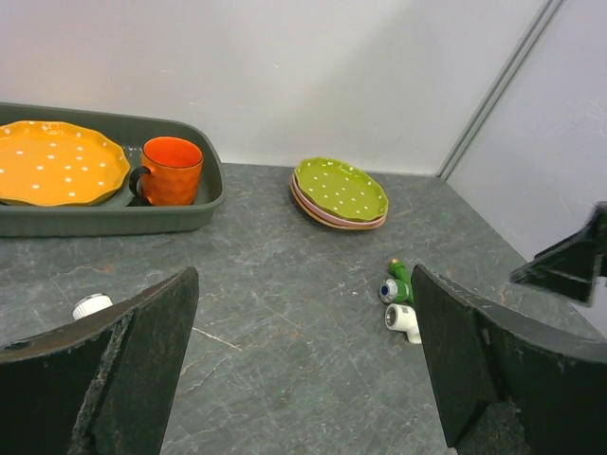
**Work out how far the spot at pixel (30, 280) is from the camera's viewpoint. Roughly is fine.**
Approx. 17 inches

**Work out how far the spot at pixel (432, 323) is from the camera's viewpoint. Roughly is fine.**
Approx. 5 inches

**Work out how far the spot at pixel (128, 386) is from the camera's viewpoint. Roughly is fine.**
Approx. 4 inches

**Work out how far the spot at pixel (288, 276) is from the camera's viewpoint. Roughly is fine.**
Approx. 22 inches

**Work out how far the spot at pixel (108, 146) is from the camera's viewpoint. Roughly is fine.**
Approx. 24 inches

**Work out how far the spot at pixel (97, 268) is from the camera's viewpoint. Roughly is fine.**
Approx. 18 inches

